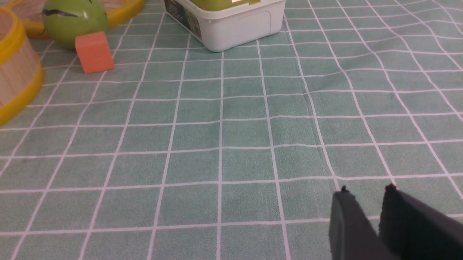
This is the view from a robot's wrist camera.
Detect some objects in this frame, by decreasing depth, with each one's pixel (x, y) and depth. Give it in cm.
- yellow plate: [122, 14], 52.1 cm
- white plastic container: [220, 31], 42.3 cm
- green round fruit: [64, 21], 41.4 cm
- orange block: [94, 54], 40.2 cm
- wooden bowl: [22, 73], 35.9 cm
- yellow plate: [14, 39], 34.7 cm

